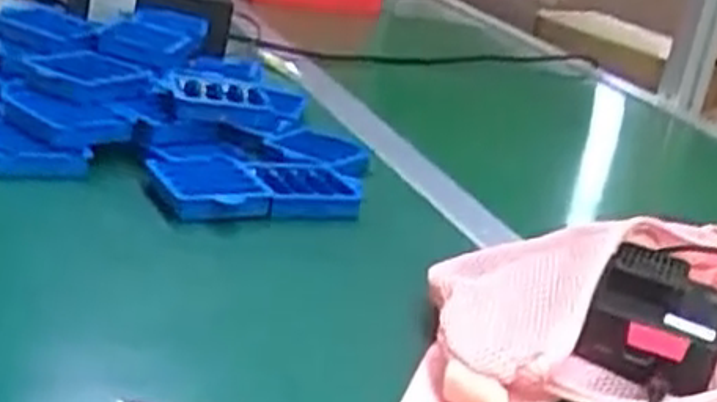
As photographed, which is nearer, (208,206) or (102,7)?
(208,206)

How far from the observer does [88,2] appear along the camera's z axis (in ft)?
3.027

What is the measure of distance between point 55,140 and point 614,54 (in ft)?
4.173

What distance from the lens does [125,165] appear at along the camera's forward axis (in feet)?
2.152

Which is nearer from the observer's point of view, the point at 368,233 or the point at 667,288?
the point at 667,288

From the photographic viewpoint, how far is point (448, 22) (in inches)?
57.52

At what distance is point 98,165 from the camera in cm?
65.6

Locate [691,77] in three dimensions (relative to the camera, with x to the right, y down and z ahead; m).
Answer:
(0.335, -0.124, 1.050)

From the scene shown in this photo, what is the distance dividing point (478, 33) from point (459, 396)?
103.3cm

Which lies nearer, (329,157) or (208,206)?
(208,206)

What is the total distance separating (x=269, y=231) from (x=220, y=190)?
4.1 centimetres

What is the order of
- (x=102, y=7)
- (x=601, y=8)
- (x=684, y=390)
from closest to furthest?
(x=684, y=390) → (x=102, y=7) → (x=601, y=8)

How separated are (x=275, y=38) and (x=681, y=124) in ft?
1.373

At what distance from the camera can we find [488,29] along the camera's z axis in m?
1.442

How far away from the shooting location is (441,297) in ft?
1.683

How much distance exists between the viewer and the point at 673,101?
1.049 meters

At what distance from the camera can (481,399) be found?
0.461m

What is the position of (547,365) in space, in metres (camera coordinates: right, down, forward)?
(0.086, 0.075, 0.474)

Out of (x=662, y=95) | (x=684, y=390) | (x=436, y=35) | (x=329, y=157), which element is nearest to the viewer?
(x=684, y=390)

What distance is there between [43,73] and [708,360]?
451 millimetres

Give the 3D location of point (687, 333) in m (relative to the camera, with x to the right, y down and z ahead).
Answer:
(0.158, 0.064, 0.499)

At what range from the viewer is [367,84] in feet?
3.703

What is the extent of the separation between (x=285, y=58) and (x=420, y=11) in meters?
0.532
